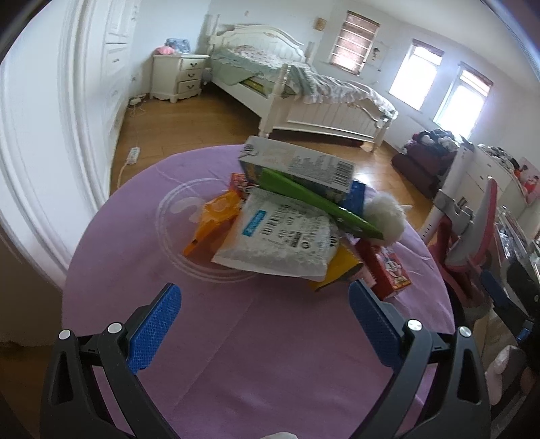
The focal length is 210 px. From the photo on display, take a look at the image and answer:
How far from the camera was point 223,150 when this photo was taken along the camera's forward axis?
0.335m

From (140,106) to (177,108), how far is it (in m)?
0.465

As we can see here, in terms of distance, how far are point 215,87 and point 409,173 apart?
9.564ft

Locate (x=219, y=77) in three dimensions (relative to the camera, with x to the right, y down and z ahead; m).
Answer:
(-0.587, -1.862, 2.099)

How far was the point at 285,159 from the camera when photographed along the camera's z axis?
0.202 m

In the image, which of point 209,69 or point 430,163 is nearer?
point 430,163

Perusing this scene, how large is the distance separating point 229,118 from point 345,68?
2999mm

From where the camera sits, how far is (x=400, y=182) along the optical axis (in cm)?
213.7

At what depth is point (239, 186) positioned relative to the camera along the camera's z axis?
24.6 cm

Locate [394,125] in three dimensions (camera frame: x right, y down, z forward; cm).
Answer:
(226.6, -175.6, 283.2)

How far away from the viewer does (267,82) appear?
142.9 cm

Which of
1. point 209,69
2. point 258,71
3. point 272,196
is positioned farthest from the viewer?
point 209,69

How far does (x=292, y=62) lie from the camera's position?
2.733 meters

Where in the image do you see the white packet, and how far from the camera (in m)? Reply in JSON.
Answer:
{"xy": [279, 242], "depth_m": 0.174}

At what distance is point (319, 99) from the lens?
4.750 feet

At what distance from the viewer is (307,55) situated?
9.544ft

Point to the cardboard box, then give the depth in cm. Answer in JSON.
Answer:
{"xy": [297, 166], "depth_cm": 19.6}

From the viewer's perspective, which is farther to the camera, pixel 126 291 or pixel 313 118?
pixel 313 118

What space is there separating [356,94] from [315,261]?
208.4 centimetres
